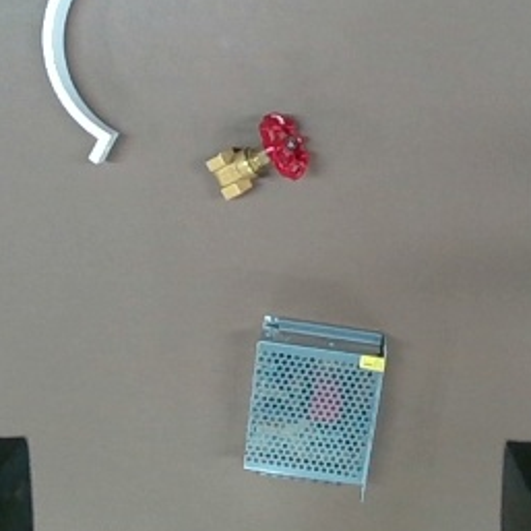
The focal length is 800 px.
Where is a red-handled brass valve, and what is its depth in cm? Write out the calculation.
Location: (284, 151)
Edge pixels: (218, 178), (303, 136)
Apparent span = sqrt((303 - 218)^2 + (178 - 136)^2) = 95 px
Physical span ≈ 7.2 cm
Distance from the camera = focal length * physical span / apparent span = 800 * 7.2 / 95 = 60.6 cm
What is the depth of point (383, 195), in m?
0.624
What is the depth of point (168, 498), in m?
0.683
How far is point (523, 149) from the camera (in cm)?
61.2
